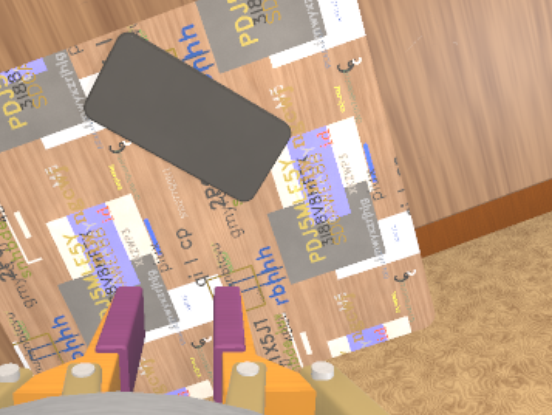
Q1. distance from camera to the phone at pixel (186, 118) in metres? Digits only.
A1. 0.443

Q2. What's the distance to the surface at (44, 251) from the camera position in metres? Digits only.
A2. 0.468

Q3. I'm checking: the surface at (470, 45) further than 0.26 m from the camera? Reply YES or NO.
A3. YES.

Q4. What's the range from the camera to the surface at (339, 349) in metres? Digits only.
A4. 0.528

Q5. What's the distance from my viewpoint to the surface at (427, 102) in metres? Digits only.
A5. 0.471

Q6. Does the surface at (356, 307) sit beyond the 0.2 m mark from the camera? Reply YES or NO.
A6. YES.

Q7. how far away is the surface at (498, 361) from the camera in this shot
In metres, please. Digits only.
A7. 0.866

